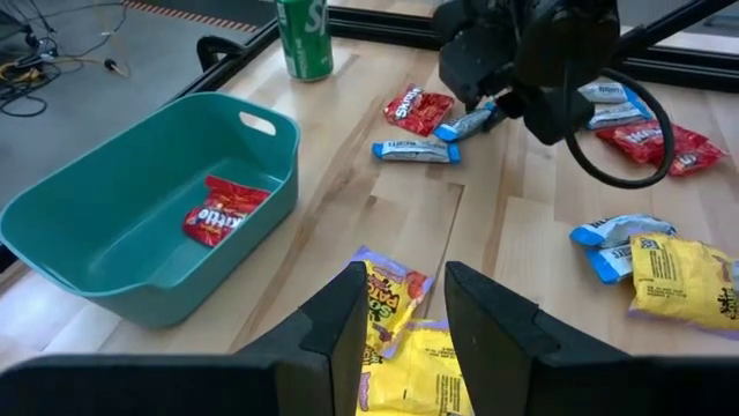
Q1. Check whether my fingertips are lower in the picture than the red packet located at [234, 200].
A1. yes

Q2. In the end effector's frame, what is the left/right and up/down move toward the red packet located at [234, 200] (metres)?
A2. left 0.140 m and down 0.054 m

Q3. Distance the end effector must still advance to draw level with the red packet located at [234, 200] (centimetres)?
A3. approx. 23.4 cm

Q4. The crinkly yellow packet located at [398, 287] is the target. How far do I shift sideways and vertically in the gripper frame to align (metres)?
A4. right 0.010 m and down 0.099 m

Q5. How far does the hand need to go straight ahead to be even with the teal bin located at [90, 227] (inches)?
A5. approx. 7.9 in

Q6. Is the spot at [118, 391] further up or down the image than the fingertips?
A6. down

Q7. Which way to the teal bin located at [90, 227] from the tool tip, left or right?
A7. left

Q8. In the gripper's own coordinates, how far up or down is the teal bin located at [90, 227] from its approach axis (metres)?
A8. down 0.067 m

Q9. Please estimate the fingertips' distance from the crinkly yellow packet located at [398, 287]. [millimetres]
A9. approx. 186 mm

